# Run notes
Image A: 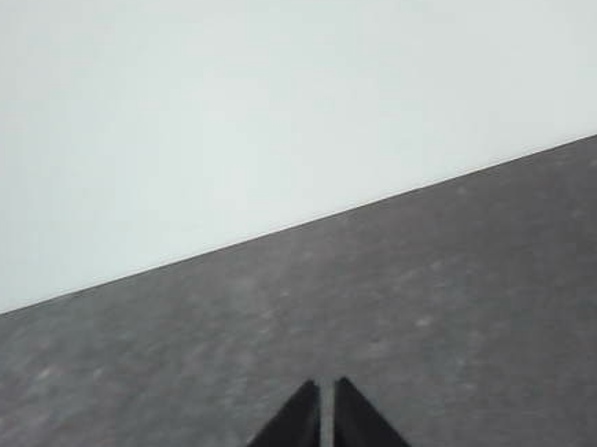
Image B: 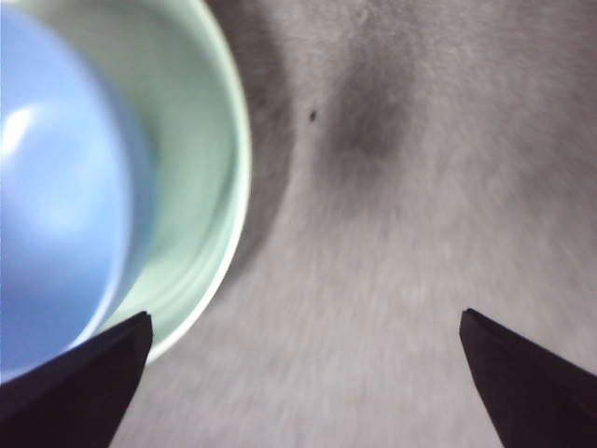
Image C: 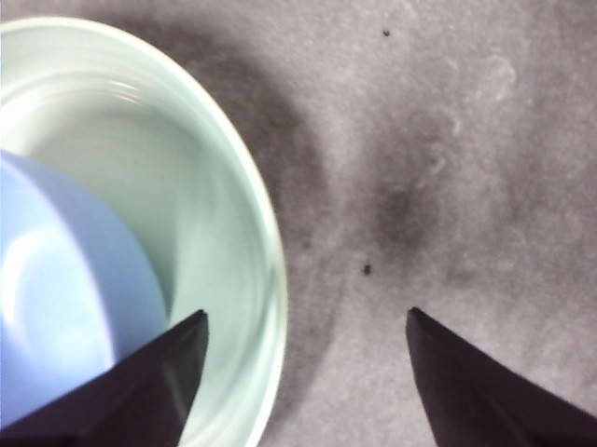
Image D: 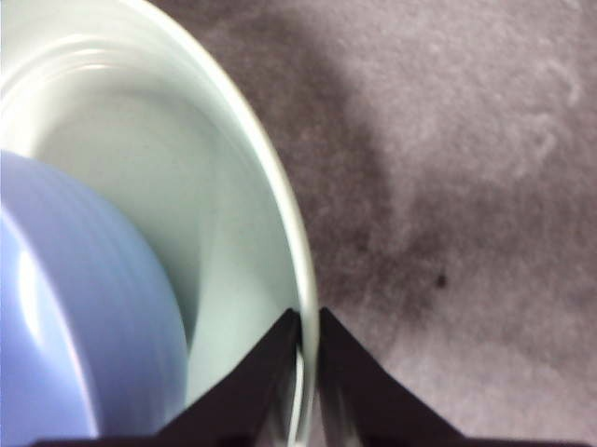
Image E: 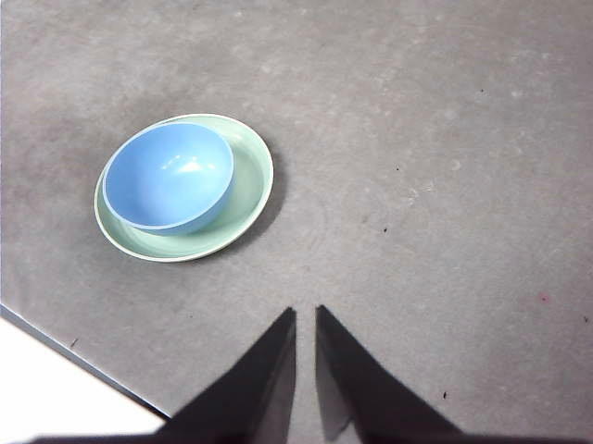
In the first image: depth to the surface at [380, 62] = 0.661 metres.
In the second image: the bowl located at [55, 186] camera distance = 0.208 metres.
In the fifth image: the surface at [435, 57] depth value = 0.565 metres.
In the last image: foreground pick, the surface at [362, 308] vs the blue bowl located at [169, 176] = The surface at [362, 308].
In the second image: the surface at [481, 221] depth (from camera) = 0.176 metres.
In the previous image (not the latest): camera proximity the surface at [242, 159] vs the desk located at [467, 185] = The desk located at [467, 185].
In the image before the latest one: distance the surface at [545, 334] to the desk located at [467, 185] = 0.043 metres.
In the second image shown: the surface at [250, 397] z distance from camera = 0.207 metres.
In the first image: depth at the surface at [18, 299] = 0.877 metres.
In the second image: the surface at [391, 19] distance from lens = 0.174 metres.
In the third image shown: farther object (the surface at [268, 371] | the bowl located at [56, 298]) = The bowl located at [56, 298].
